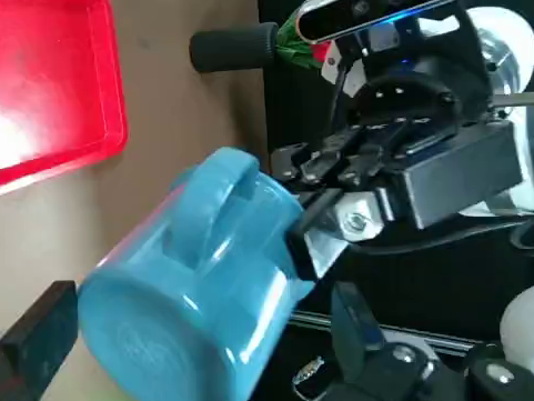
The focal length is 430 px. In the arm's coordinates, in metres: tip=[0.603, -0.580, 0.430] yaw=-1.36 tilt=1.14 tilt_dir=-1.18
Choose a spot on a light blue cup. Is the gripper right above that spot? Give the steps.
Light blue cup: pixel (185, 308)
Going straight down, the gripper lands at: (207, 288)
Offset right in the picture ≈ -0.024 m
Offset up in the picture ≈ 0.001 m
Picture right, in the arm's axes = (cos(yaw), sin(yaw)) = (cos(-1.36), sin(-1.36)) = (0.209, -0.978)
Picture up, in the arm's axes = (-sin(yaw), cos(yaw)) = (0.978, 0.209)
Move = offset right · picture right + offset up · picture up = -0.024 · (0.209, -0.978) + 0.001 · (0.978, 0.209) = (-0.004, 0.024) m
New position = tip + move = (0.603, -0.580) + (-0.004, 0.024) = (0.599, -0.556) m
Length of the move = √((-0.004)² + 0.024²) = 0.024 m
Lined up (within 0.02 m)? 0.024 ≥ 0.02, so no
